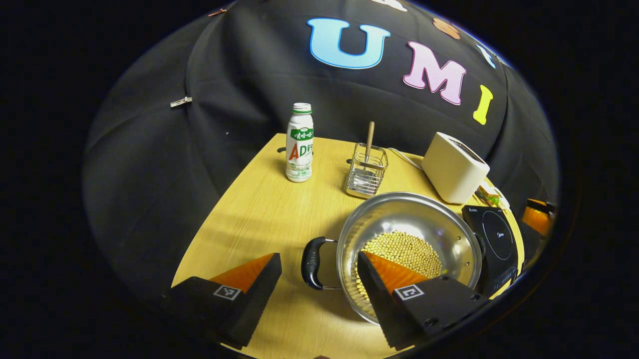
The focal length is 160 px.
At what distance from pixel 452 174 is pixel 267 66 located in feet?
2.517

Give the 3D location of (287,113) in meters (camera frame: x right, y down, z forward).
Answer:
(-0.124, -0.328, 0.593)

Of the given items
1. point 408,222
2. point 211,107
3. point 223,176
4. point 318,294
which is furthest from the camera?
point 223,176

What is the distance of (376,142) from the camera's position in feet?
2.246

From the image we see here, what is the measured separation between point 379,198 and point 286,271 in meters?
0.205

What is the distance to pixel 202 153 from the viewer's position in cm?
58.5

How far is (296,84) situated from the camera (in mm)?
511

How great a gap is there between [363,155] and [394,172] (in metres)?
0.157

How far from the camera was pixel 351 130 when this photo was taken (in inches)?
25.74

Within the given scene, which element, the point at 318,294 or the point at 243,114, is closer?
the point at 318,294

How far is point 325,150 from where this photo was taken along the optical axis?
534 mm

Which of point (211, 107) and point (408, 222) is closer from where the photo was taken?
point (408, 222)

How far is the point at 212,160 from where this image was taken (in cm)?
63.8

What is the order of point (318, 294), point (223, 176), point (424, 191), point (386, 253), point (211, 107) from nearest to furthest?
1. point (318, 294)
2. point (386, 253)
3. point (424, 191)
4. point (211, 107)
5. point (223, 176)

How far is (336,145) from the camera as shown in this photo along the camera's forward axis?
22.69 inches

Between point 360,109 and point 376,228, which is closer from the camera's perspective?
point 376,228

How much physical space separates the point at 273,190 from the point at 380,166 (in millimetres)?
235

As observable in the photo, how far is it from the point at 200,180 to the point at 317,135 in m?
0.610

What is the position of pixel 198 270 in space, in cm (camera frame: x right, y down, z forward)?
(-18.7, 15.7, 16.0)

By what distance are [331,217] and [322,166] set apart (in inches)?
7.61

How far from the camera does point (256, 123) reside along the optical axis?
24.19 inches

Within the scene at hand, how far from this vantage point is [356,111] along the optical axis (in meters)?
0.591

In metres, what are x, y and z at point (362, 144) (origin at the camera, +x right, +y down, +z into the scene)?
(0.112, -0.110, 0.379)
